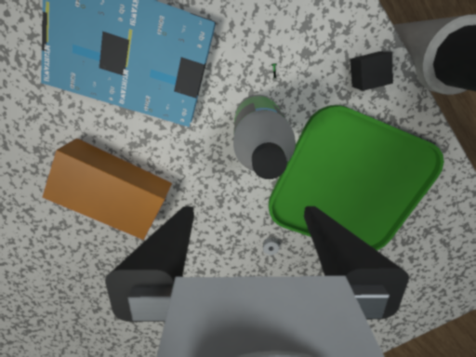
[request] move needed by the fingertips to reach the bottle, gripper frame
[reply] right by 1 inch, then up by 0 inches, then forward by 4 inches
[request] Align with the box near [105, 188]: left or right?
[reply] left
[request] How far forward, along the gripper's axis, is the tray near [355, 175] from the tips of the jaws?
[reply] around 10 inches
[request] Looking down the gripper's axis, how far ahead of the tips is the book?
[reply] around 9 inches
[request] What horizontal-and-vertical displacement aligns the gripper with the bolt?
[reply] right by 2 inches, then up by 2 inches
